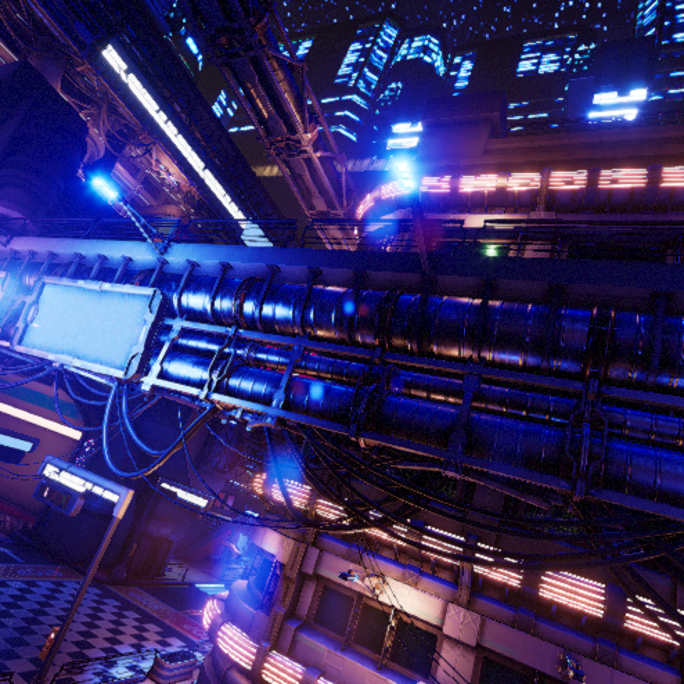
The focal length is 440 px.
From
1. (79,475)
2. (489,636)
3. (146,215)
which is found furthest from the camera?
(146,215)

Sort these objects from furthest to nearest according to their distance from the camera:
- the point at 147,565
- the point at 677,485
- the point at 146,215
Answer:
1. the point at 146,215
2. the point at 147,565
3. the point at 677,485

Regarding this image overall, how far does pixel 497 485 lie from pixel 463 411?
183cm

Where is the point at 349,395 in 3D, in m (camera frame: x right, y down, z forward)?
(0.19, 1.43, 11.98)

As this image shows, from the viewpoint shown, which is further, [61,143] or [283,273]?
[61,143]

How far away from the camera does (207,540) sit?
4761 cm

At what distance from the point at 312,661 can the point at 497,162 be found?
828 inches

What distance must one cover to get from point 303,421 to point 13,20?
176 feet

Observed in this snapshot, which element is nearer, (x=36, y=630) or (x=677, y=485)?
(x=677, y=485)

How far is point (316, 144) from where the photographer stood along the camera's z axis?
2165cm

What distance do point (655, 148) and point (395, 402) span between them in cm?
1623

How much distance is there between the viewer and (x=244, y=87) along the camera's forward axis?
19336mm

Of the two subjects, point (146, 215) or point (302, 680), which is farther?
point (146, 215)

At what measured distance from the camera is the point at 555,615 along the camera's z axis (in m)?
11.8

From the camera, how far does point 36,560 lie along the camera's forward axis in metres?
29.6

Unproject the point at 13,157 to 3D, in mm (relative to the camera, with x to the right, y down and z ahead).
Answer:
(-17927, -10077, 23857)

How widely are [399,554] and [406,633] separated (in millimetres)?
2091

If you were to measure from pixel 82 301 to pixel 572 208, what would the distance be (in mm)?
18629

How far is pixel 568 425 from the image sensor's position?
1007 centimetres

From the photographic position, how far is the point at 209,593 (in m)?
36.8

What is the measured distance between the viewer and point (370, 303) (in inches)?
477

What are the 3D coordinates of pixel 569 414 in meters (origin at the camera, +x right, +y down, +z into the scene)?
(5.34, 1.70, 10.50)

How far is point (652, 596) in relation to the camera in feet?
27.4
